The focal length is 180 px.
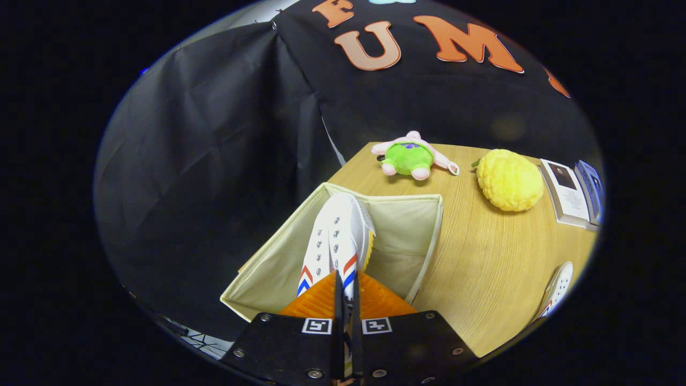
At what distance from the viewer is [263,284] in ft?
0.652

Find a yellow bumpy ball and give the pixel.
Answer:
(509, 180)

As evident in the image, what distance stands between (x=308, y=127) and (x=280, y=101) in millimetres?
228

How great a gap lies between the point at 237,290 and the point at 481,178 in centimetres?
51.8

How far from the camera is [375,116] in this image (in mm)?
759

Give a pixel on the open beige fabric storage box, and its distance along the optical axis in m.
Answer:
(412, 225), 0.227 m

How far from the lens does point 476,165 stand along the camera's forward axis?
38.9 centimetres

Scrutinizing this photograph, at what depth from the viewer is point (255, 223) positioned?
2.634ft

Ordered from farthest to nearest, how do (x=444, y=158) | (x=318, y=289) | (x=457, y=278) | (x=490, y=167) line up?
(x=444, y=158), (x=490, y=167), (x=457, y=278), (x=318, y=289)

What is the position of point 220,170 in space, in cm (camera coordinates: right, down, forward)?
(-56.4, -14.9, 61.7)

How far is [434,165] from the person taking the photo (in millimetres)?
493

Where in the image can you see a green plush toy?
(410,157)

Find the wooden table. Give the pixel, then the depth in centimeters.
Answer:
(482, 279), 20.5 centimeters

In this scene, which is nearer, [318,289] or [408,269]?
[318,289]

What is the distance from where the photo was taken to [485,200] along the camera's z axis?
32.7cm

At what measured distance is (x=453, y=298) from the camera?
0.674 feet

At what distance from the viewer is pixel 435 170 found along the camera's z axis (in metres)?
0.474

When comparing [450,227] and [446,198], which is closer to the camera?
[450,227]

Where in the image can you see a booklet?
(568, 198)

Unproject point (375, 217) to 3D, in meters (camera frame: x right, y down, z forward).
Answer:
(0.038, 0.030, 0.246)

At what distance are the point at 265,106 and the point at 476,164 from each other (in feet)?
2.970

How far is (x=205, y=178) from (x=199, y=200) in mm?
115
